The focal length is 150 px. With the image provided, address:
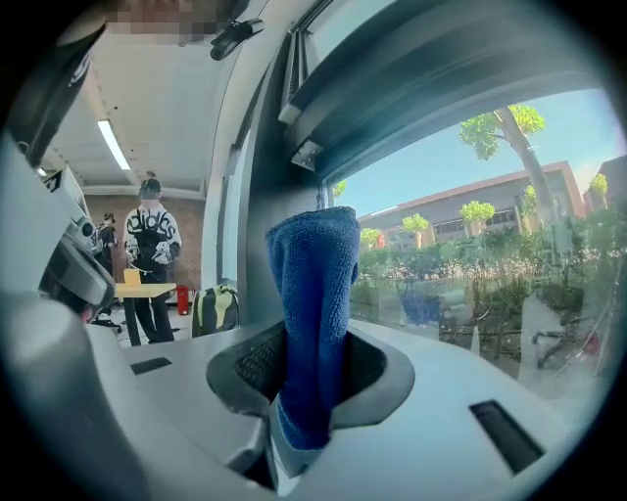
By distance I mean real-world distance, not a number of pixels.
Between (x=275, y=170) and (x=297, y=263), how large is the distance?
6.66 inches

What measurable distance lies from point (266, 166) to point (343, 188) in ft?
0.40

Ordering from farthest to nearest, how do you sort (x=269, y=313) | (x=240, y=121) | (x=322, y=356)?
(x=240, y=121), (x=269, y=313), (x=322, y=356)

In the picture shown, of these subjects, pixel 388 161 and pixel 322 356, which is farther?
pixel 388 161

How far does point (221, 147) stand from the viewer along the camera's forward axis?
178.2 centimetres

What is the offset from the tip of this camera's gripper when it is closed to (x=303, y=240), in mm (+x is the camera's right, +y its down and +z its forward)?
(1, -57, -28)

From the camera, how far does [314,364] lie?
0.254ft

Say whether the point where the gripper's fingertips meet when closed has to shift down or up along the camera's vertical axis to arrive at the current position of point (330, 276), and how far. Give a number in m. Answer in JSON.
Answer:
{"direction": "up", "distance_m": 0.038}

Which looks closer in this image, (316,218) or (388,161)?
(316,218)

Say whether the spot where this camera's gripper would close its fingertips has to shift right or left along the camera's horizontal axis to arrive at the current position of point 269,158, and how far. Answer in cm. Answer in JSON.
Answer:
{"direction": "left", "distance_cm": 5.5}

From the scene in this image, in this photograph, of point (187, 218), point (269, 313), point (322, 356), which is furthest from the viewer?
point (187, 218)

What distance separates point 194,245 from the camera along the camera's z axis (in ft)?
9.24

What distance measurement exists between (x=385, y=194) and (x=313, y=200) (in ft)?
0.35

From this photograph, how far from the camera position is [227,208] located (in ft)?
5.25

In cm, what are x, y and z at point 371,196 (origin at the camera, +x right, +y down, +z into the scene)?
(8.1, -7.3, 19.4)

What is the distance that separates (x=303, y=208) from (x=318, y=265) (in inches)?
5.99

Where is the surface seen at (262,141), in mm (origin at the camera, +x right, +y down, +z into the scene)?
(-75, -156, 181)

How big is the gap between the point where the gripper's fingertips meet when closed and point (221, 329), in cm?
70.6

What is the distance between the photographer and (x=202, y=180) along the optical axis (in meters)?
2.80

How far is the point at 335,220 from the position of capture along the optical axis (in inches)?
3.41

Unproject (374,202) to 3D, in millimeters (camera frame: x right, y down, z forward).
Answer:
(84, -64, 191)

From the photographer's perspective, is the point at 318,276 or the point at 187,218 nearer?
the point at 318,276

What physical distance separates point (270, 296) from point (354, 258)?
0.13 m

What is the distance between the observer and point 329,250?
0.256 ft

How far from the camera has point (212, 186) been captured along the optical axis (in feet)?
7.96

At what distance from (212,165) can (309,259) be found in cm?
313.2

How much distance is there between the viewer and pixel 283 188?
0.645 feet
